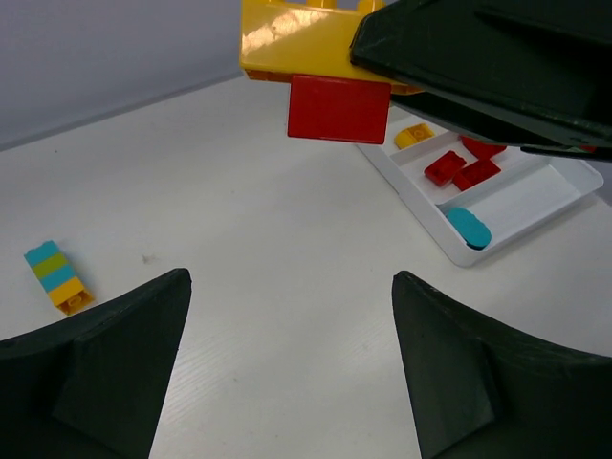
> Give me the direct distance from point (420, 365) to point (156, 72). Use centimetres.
62.5
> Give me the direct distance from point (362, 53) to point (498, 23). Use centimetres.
3.8
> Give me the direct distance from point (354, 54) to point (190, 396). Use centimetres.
36.3
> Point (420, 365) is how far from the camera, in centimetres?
11.1
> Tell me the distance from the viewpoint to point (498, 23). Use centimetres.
10.2
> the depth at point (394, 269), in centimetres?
46.7
